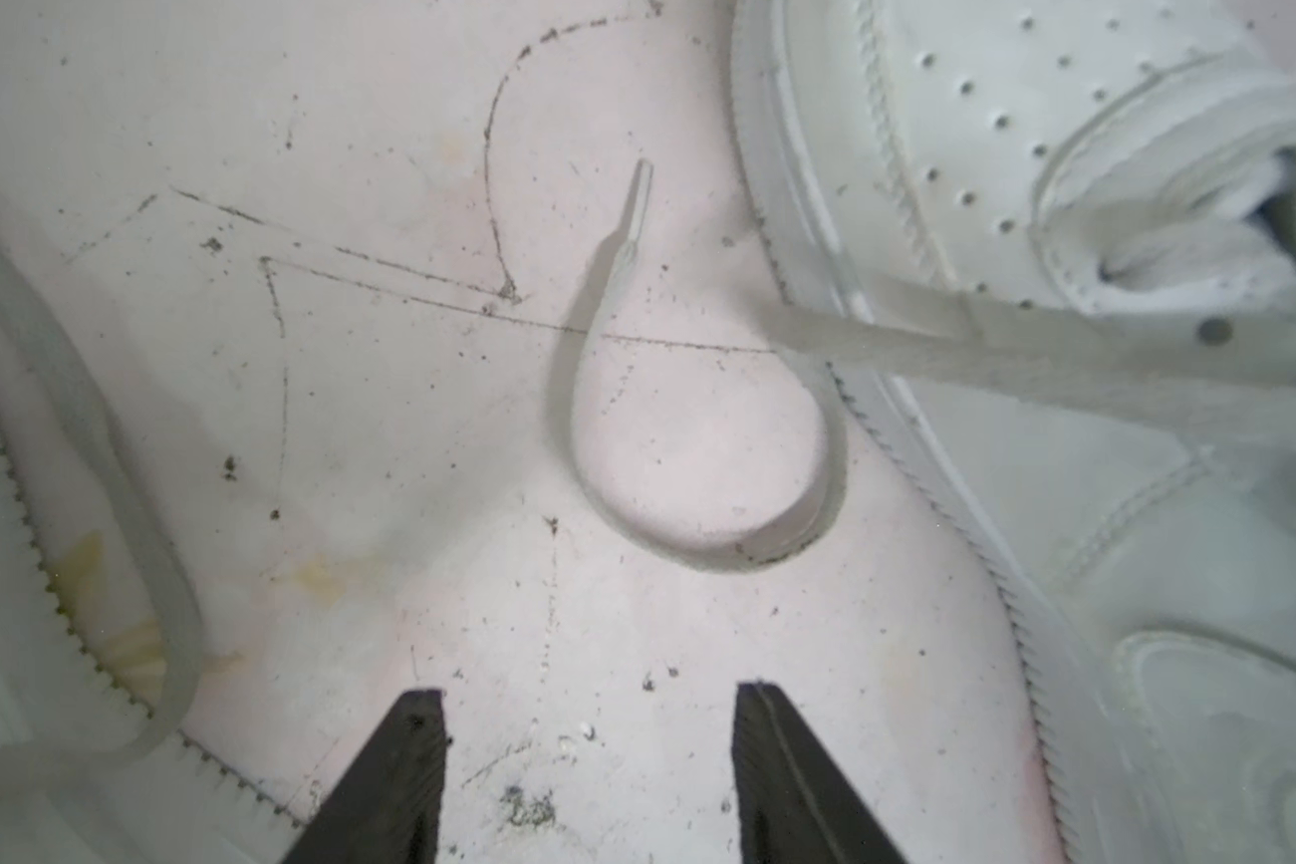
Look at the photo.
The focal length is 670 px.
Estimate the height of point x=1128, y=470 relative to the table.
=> Its height is 64 millimeters.
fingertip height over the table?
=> The drop is 63 millimeters.
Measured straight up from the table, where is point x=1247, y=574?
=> It's 74 millimeters up.
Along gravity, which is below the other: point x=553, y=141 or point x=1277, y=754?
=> Point x=553, y=141 is lower.
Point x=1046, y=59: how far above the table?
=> Its height is 60 millimeters.
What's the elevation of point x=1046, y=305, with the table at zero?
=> It's 62 millimeters up.
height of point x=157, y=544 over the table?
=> It's 0 millimeters up.
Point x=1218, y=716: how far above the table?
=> It's 67 millimeters up.
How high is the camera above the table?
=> It's 157 millimeters up.
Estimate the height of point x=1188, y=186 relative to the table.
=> Its height is 71 millimeters.
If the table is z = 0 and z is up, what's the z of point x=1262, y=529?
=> Its height is 75 millimeters.
